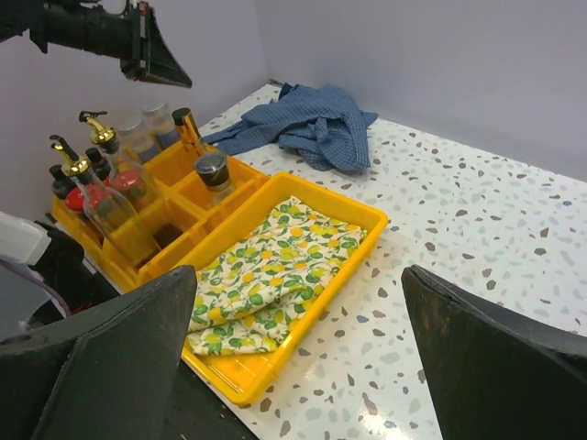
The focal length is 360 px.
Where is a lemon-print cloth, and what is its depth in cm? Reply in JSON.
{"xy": [261, 284], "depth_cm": 54.9}
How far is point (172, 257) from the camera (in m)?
0.613
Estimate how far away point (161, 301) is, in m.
0.114
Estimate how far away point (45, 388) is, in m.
0.064
